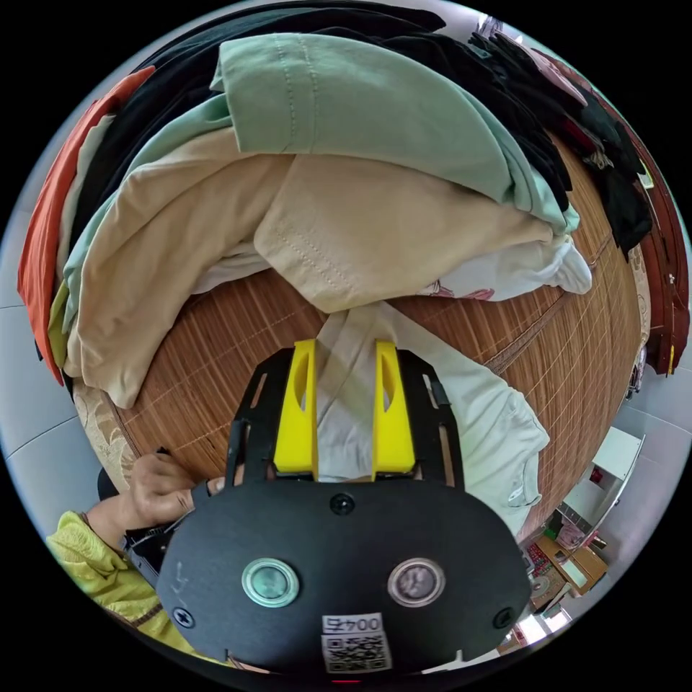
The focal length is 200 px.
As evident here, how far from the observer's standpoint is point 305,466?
0.192ft

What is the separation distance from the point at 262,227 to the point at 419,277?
91 mm

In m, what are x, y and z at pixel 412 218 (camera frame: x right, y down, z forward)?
(0.033, -0.067, 0.087)

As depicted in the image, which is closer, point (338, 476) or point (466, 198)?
point (466, 198)

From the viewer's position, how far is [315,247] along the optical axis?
9.5 centimetres

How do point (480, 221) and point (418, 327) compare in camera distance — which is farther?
point (418, 327)

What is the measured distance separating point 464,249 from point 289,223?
0.100 metres

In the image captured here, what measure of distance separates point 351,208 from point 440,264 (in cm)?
5.6

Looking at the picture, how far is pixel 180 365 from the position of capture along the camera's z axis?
0.168 m

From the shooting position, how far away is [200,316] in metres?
0.165

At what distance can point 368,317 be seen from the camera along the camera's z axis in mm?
177

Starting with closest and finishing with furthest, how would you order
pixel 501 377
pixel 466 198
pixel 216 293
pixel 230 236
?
pixel 466 198, pixel 230 236, pixel 216 293, pixel 501 377

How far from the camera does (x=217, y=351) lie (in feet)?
0.560

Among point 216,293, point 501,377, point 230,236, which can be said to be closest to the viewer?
point 230,236

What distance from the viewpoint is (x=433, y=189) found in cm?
8.0

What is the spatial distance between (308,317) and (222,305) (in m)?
0.085

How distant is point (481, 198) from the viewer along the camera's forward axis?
0.085 meters

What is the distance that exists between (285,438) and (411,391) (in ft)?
0.183

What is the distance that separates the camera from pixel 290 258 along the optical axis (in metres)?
0.098

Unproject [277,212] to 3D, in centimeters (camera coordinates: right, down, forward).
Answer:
(-3.6, -7.2, 8.6)

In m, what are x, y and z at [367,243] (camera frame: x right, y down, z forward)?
(0.010, -0.054, 0.093)

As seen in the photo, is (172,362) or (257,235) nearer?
(257,235)

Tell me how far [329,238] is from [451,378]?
0.531 feet
